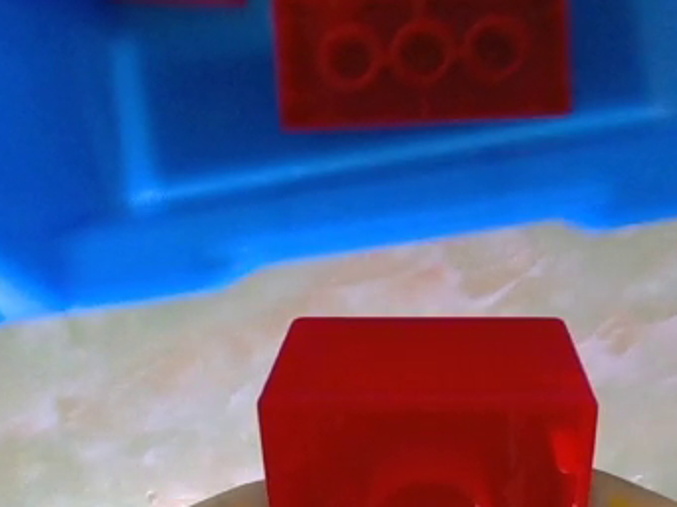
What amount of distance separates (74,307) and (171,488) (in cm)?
8.3

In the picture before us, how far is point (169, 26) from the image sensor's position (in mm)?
193

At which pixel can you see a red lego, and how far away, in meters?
(426, 500), 0.074 meters

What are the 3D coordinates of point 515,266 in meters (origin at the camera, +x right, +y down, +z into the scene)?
(0.045, 0.003, 0.194)

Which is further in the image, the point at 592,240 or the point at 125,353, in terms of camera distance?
the point at 125,353

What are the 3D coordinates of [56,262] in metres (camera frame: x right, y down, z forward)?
(-0.052, 0.001, 0.147)

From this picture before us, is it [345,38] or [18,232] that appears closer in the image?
[18,232]

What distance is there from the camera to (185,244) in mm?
147

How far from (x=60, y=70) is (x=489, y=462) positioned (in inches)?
5.04

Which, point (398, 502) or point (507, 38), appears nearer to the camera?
point (398, 502)

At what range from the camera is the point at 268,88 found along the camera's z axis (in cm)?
19.2

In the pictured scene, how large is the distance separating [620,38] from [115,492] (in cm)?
17.7

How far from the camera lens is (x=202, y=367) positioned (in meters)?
0.209

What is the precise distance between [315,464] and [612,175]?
85mm

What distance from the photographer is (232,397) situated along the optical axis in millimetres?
209

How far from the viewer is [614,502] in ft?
0.261

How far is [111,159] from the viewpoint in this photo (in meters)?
0.181

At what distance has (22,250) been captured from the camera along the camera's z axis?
13.8 cm
